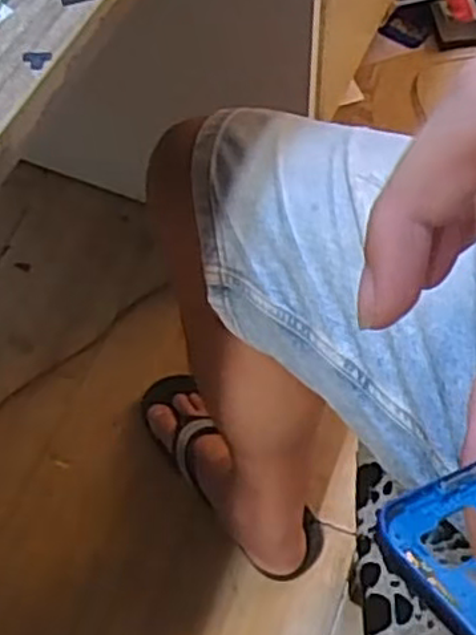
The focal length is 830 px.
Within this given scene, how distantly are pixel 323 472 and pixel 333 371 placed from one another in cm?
54.3

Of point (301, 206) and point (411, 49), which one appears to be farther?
point (411, 49)

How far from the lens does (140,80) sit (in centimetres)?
101.6

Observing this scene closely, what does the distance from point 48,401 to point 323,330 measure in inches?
24.80

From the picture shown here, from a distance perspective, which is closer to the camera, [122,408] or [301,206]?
[301,206]

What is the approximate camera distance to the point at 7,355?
107.1 cm

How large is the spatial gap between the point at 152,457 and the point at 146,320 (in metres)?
0.17

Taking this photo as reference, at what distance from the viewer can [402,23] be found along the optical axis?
51.84 inches

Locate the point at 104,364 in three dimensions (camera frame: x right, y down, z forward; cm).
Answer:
(-16.5, 5.7, 103.7)

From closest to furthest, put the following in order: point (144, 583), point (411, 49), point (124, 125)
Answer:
point (144, 583) → point (124, 125) → point (411, 49)

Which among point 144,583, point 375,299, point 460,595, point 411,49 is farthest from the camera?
point 411,49

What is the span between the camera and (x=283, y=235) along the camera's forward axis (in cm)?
48.0

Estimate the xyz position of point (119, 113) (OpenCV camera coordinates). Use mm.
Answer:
(-153, -264, 1059)

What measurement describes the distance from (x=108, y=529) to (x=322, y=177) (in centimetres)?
60.9

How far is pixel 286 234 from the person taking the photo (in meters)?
0.48

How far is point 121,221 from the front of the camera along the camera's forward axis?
1161 mm

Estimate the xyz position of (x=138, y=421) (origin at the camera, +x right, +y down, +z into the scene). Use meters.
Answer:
(-0.118, 0.124, 1.003)

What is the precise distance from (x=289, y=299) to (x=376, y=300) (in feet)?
0.96

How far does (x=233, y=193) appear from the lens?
503mm

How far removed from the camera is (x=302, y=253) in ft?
1.56

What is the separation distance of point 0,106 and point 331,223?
0.768 feet

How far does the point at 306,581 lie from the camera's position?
2.997 ft

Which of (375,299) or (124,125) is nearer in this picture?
(375,299)
